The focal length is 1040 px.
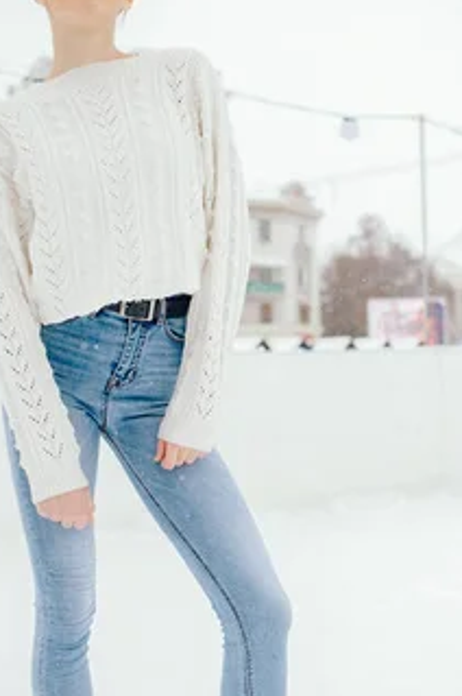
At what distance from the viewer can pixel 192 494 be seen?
1.21 m

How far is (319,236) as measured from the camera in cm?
605

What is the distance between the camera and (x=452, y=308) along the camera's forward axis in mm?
6538

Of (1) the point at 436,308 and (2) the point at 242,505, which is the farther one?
(1) the point at 436,308

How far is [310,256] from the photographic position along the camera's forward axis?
19.0ft

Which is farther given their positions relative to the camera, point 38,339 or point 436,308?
point 436,308

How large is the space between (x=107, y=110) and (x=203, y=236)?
187 mm

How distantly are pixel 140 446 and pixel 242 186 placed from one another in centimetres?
35

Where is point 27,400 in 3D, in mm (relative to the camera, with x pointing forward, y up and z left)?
(1188, -60, 233)

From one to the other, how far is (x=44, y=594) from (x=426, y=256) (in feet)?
15.1

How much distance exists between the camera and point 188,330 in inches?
48.9

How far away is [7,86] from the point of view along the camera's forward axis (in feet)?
14.2

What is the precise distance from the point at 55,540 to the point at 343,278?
15.3ft

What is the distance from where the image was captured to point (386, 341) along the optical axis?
5.36 metres

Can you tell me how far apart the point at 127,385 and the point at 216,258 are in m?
0.18

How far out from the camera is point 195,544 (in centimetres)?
120

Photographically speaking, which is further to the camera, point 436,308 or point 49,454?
point 436,308

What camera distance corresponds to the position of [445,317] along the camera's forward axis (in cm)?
593

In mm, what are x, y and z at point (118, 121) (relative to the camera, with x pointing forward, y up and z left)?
(1234, 268, 133)

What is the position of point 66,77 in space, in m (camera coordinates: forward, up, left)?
(1.29, 0.33, 0.20)

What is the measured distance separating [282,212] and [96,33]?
475cm
